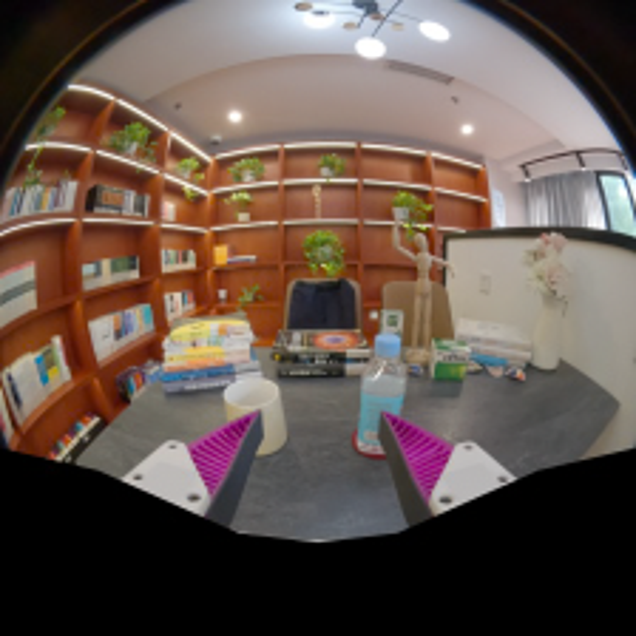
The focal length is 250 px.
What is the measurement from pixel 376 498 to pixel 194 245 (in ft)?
9.395

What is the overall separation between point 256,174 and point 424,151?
5.976ft

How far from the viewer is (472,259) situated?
107.2cm

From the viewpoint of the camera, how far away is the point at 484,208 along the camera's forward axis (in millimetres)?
2214

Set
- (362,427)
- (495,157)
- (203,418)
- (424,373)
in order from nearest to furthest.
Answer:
(362,427) < (203,418) < (424,373) < (495,157)

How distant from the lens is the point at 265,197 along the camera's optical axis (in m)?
2.398

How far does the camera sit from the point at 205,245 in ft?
7.973

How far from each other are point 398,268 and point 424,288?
2.134 metres

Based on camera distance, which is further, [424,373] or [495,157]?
[495,157]

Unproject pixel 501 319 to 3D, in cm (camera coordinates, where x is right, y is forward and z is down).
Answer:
(78.2, 85.7, 1.2)

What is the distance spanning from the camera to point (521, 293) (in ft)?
2.357

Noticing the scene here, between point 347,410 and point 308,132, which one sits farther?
point 308,132

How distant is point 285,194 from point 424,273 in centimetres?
227.1

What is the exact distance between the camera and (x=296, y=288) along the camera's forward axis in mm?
1208

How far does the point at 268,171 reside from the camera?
2303 millimetres

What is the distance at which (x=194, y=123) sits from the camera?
5.161 feet

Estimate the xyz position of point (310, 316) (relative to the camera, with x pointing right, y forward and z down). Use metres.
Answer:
(-0.042, 1.174, 0.000)

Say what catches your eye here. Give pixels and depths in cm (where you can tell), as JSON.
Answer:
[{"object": "blue cap", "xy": [387, 344]}, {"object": "grey worktop", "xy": [319, 489], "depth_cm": 24.3}, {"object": "white cup", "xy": [273, 421], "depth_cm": 30.4}]
